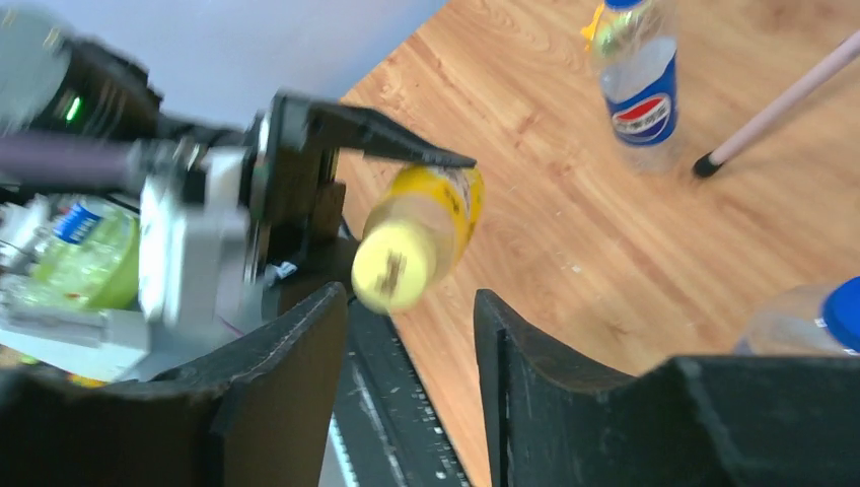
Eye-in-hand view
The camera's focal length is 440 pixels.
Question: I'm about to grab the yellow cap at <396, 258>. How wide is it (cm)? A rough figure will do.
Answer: 3 cm

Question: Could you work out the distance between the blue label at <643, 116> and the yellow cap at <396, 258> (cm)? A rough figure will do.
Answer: 31 cm

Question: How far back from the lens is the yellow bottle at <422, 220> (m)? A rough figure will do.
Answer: 0.18 m

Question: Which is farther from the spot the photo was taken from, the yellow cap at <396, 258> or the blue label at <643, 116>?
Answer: The blue label

